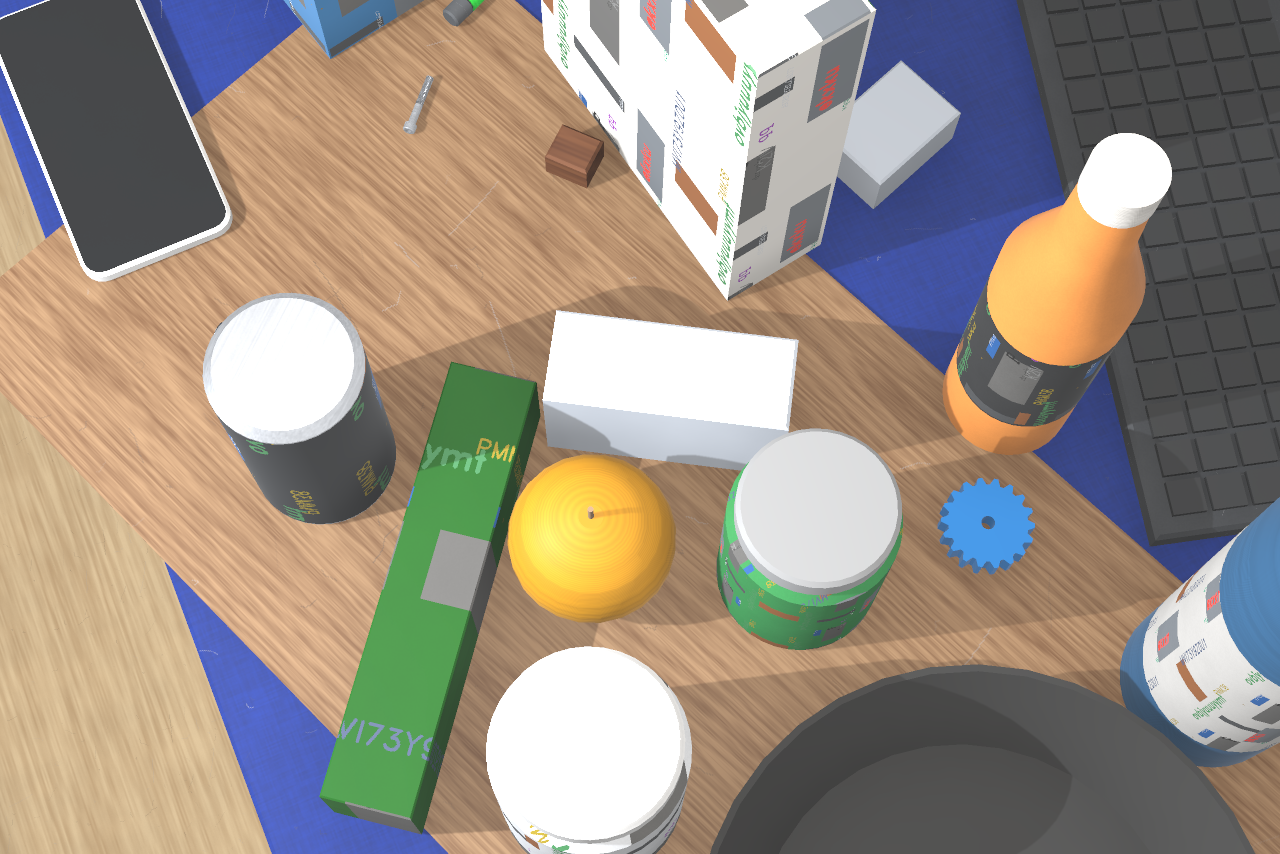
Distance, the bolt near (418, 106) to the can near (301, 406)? Looks like 23.4 centimetres.
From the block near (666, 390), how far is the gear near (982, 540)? ~16.3 centimetres
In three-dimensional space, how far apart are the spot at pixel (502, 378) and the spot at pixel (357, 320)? My estimate is 9.9 centimetres.
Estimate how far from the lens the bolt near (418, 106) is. About 93.8 centimetres.
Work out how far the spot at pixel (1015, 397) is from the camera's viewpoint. 81.9 centimetres.
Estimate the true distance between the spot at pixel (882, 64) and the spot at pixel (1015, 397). The distance is about 22.3 centimetres.
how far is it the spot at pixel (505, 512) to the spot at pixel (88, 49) About 32.7 centimetres.
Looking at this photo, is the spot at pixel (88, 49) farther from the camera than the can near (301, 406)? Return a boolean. true
